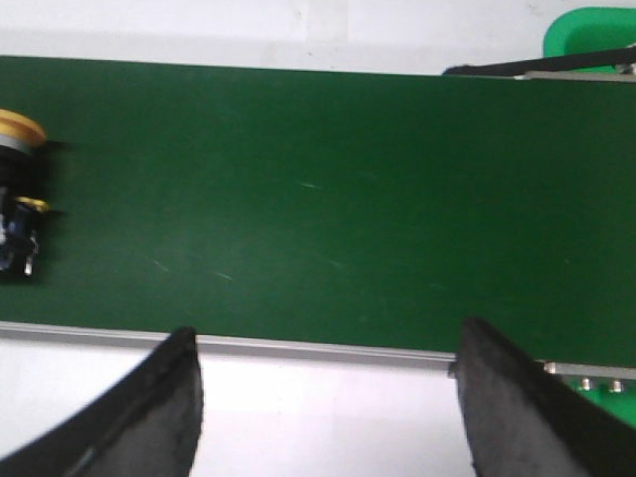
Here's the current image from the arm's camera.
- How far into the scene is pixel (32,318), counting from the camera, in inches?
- That's 10.4 in.
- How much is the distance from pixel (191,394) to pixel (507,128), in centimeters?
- Close to 23.4 cm.
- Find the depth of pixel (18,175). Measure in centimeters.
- Its depth is about 27.2 cm.
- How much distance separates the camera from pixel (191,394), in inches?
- About 4.1 in.
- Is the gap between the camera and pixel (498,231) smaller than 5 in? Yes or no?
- no
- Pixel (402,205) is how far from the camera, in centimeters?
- The camera is 27.2 cm from pixel (402,205).
